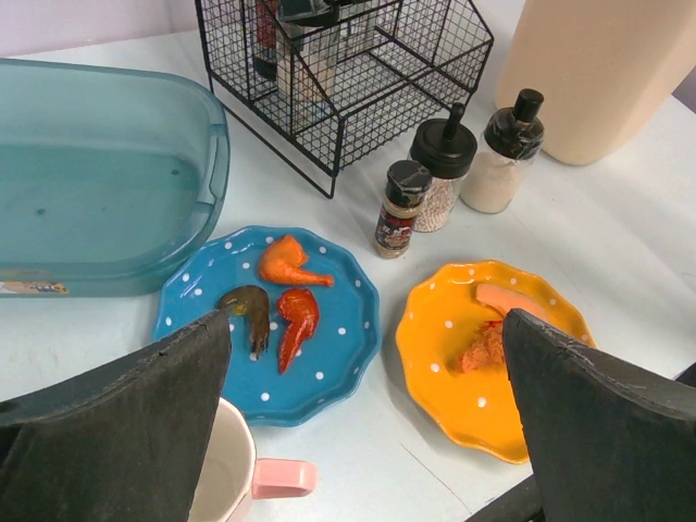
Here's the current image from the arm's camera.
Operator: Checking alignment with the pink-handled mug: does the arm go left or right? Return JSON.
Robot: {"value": "left"}
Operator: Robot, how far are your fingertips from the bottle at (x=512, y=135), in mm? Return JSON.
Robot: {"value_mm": 384}
